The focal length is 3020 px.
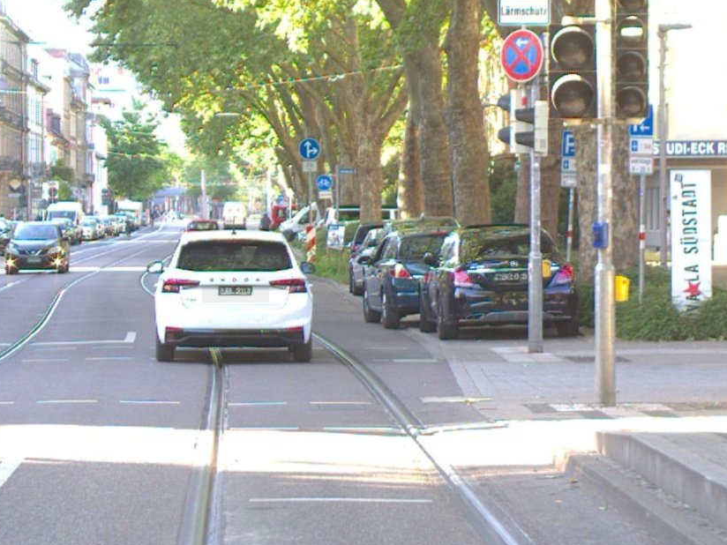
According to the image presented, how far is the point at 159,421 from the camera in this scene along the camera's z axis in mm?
23183

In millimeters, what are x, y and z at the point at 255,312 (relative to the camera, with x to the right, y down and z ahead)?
(-1134, 424, 31812)

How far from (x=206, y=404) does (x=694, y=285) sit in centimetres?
1368

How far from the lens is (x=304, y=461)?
1958cm

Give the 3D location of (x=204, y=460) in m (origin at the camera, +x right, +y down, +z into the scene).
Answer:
(-1.02, 1.20, 19.42)

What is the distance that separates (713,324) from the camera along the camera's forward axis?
3764 cm

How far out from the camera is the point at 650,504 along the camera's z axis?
14900 millimetres

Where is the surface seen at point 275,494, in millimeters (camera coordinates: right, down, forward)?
(-495, 1240, 17019)

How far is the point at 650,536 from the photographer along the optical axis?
47.5 ft

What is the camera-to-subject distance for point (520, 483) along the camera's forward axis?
1773 centimetres

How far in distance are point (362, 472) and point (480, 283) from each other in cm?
1972

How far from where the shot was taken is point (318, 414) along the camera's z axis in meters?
24.3

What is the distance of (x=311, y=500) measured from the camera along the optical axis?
16.8 metres

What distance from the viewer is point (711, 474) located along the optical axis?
1443cm
